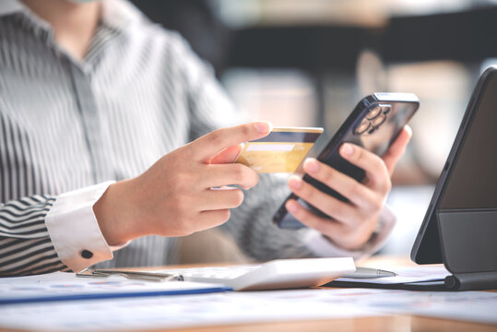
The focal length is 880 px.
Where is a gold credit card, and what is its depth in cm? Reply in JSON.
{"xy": [279, 149], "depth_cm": 76.4}
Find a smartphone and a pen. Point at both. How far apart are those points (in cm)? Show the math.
Smartphone: at (361, 133), depth ≈ 79.8 cm
Pen: at (370, 273), depth ≈ 72.7 cm
Difference in the image plane ≈ 11.8 cm
Depth difference = 79.8 − 72.7 = 7.1 cm
Total distance = √(difference in the image plane² + depth difference²) = √(11.8² + 7.1²) = 13.8 cm
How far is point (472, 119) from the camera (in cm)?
68.1
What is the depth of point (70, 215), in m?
0.812
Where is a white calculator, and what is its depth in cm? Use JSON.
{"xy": [271, 274], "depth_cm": 63.6}
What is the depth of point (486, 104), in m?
0.681
